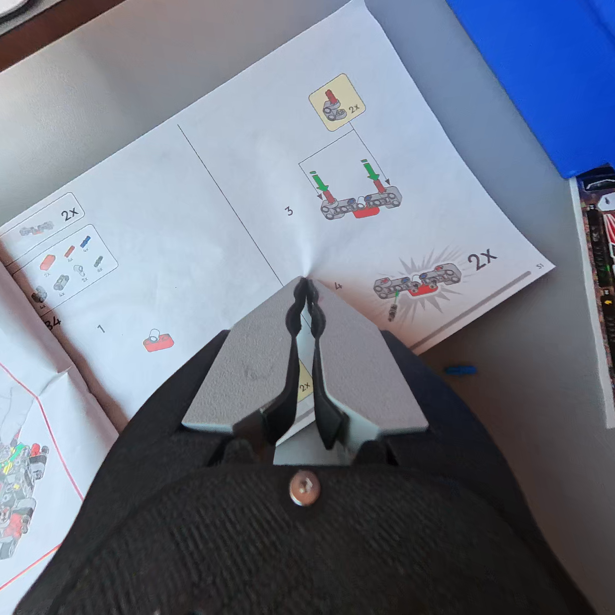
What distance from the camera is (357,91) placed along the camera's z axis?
0.16m

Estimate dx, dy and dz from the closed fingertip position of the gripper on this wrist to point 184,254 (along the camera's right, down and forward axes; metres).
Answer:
(-0.072, -0.016, -0.002)

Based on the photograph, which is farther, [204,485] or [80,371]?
[80,371]

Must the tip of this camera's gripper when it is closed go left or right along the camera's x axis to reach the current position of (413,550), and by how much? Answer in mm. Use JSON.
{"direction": "right", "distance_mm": 18}

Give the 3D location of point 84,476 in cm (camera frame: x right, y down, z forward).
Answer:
(-11.3, 8.6, 13.1)

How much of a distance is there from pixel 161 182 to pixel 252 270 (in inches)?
2.93

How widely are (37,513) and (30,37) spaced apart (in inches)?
10.72

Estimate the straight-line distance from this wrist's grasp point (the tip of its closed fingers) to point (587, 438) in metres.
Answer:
0.19

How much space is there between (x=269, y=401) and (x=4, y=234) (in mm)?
194

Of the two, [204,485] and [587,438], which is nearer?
[204,485]

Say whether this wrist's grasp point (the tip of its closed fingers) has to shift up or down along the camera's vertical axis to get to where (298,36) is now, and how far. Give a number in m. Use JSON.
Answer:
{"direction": "up", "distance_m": 0.149}

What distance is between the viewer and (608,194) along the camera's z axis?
16.1cm

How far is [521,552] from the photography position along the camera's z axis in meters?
0.04

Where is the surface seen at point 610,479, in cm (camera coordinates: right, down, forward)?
(18.3, 10.3, 15.5)

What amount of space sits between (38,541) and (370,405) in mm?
187

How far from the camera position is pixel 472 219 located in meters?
0.16

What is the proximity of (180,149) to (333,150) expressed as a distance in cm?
9.1

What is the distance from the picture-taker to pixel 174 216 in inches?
5.95

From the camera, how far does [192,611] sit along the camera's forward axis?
3.7 centimetres

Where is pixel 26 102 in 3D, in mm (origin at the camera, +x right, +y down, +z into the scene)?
(-169, -123, 155)

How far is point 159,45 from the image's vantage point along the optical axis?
158 millimetres

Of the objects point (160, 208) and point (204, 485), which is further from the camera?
point (160, 208)

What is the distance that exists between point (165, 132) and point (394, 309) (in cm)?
17.1

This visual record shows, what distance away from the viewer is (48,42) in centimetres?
15.7

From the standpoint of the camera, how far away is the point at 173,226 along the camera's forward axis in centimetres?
15.1
